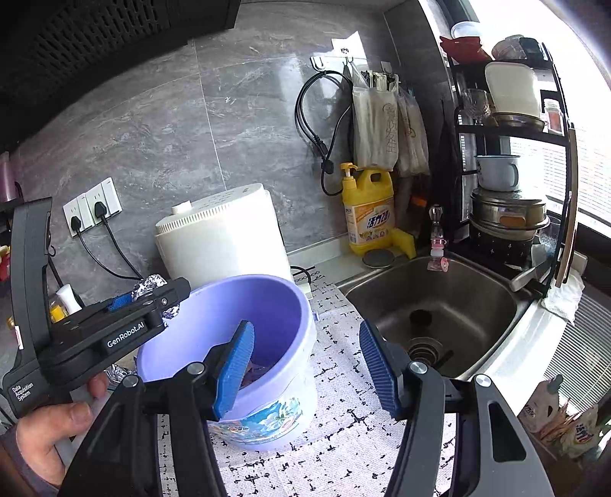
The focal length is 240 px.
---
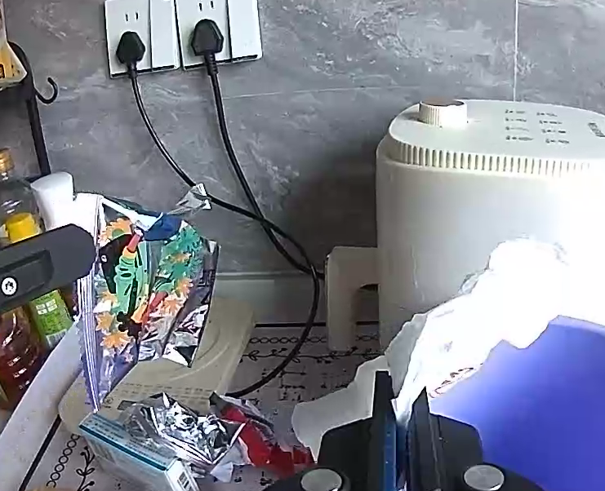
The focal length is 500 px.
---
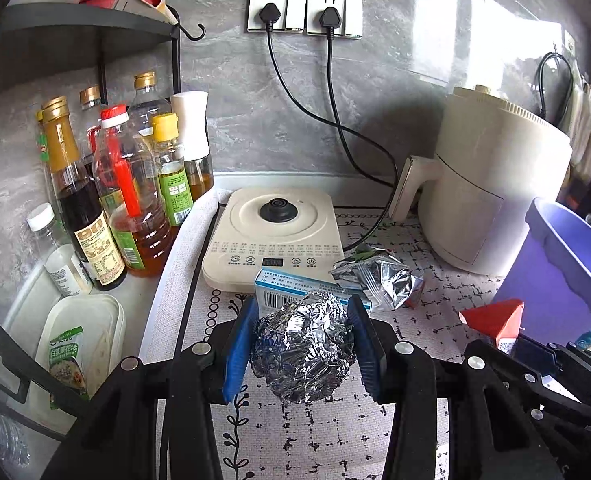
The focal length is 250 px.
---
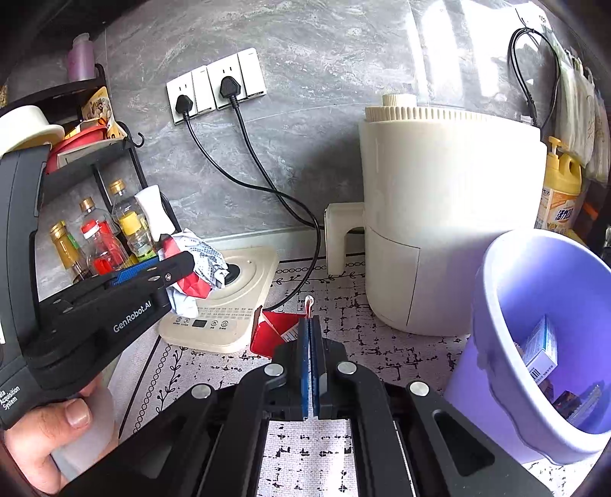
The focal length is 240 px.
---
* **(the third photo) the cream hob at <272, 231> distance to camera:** 13.4 inches
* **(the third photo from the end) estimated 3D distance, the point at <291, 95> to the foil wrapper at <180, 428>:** 13.4 inches
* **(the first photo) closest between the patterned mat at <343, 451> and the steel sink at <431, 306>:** the patterned mat
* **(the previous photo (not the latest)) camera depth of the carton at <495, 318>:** 4.4 inches
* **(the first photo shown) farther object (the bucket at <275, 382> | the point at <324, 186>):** the point at <324, 186>
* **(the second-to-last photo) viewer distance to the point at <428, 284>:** 11.9 inches
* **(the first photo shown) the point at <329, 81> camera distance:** 18.7 inches
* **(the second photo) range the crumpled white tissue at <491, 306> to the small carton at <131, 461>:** 12.8 inches
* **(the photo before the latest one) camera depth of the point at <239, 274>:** 10.7 inches
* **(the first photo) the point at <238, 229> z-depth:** 12.2 inches
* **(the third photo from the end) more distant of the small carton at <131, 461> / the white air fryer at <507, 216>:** the small carton
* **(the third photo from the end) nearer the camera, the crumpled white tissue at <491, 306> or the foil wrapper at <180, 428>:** the crumpled white tissue
